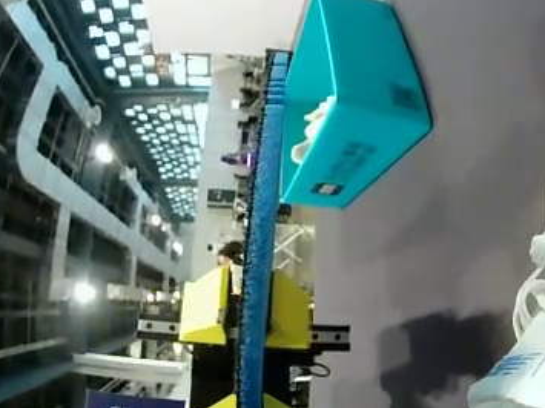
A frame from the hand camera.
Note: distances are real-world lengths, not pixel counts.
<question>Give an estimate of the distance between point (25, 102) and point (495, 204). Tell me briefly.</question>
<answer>approx 6.51m</answer>
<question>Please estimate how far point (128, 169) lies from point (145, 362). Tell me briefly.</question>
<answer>It's about 4.76m.</answer>
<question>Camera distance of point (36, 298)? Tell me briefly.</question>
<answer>The depth is 4.87m.</answer>
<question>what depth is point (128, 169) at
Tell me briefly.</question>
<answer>Close to 7.69m.</answer>
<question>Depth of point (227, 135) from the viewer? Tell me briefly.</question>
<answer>It's 7.11m away.</answer>
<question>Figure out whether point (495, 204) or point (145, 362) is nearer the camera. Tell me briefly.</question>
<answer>Point (495, 204) sits closer.</answer>
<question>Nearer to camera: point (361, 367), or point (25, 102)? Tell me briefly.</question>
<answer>Pretty sure it's point (361, 367).</answer>
